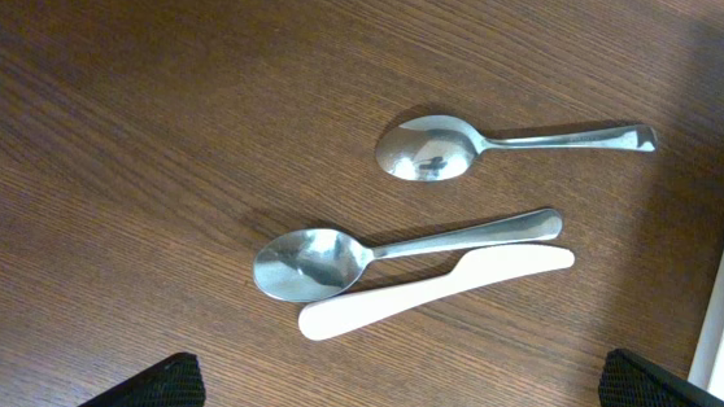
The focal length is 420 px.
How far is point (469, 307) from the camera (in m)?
0.260
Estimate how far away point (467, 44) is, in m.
0.283
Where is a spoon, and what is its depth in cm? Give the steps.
Position in the image: (427, 151)
Edge pixels: (376, 148), (654, 148)
Apparent size = 654 - 376 = 278 px
Actual size ≈ 18.9 cm
Distance from the camera = focal length · actual size / apparent size = 420 · 18.9 / 278 = 28.6 cm
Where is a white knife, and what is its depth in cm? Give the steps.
Position in the image: (341, 314)
Edge pixels: (298, 324), (557, 247)
Apparent size = √((557 - 298)² + (324 - 247)²) = 270 px
Actual size ≈ 16.6 cm
Distance from the camera = focal length · actual size / apparent size = 420 · 16.6 / 270 = 25.8 cm
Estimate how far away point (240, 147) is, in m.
0.259
